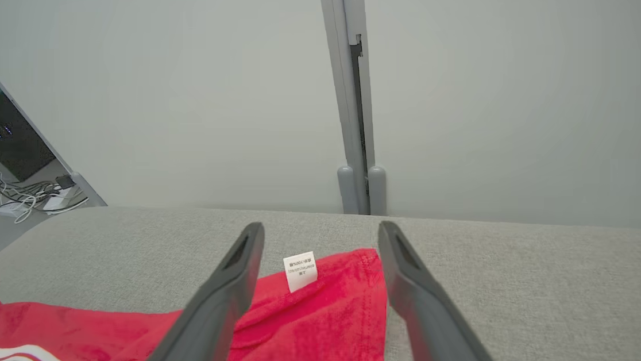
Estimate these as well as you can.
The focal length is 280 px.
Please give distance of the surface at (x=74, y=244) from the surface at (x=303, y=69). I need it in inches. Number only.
19.2
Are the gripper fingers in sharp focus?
No, the gripper fingers look blurry.
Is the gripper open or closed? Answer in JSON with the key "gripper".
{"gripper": "open"}
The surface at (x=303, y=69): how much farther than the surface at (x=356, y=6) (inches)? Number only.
3.1
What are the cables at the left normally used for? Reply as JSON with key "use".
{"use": "carrying electrical power or data"}
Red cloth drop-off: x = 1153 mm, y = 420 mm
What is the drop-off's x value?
The drop-off's x value is 1153 mm.
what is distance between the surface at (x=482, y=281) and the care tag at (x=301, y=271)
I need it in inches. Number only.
6.3
